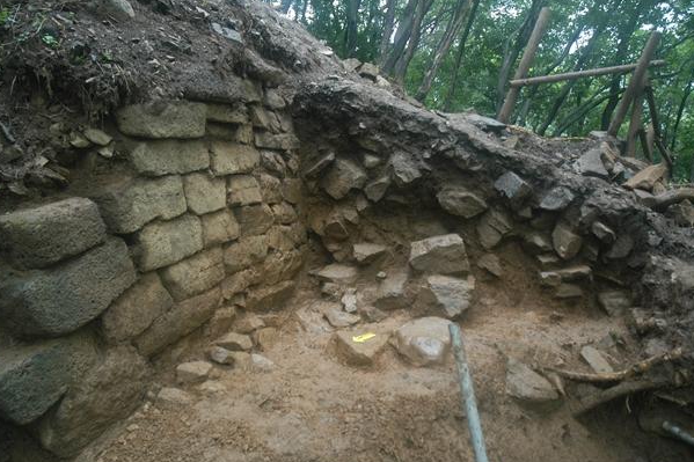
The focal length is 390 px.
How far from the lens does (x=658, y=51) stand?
972cm

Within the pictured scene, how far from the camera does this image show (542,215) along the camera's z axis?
3.62 m

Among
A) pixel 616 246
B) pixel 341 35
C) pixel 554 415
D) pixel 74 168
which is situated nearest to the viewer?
pixel 74 168

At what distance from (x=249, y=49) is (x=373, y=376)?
305 centimetres

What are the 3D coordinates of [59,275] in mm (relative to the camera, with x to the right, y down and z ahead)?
(-1384, 213, 1883)

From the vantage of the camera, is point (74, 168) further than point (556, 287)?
No

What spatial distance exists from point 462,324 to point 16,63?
134 inches

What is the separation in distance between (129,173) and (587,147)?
16.4 ft

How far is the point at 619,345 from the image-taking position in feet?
10.1

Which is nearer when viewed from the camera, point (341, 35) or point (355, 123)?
point (355, 123)

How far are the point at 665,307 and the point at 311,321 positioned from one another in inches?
113

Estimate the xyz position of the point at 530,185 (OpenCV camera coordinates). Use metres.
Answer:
(1.70, -0.42, 3.61)

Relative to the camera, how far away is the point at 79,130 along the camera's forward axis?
213 centimetres

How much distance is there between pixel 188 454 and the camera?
2.08 meters

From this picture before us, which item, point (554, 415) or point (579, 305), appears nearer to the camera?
point (554, 415)

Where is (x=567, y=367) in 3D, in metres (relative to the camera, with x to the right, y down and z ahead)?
(1.66, 1.03, 2.93)

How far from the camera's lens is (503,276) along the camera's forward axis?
3.67 m

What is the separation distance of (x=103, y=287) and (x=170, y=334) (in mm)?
610

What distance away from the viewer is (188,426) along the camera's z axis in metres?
2.22

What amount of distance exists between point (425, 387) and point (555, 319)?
4.98 feet

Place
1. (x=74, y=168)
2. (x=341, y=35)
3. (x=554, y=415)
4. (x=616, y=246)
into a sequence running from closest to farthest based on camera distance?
(x=74, y=168) → (x=554, y=415) → (x=616, y=246) → (x=341, y=35)

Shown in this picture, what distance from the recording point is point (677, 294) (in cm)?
300

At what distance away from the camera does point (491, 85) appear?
36.7 ft
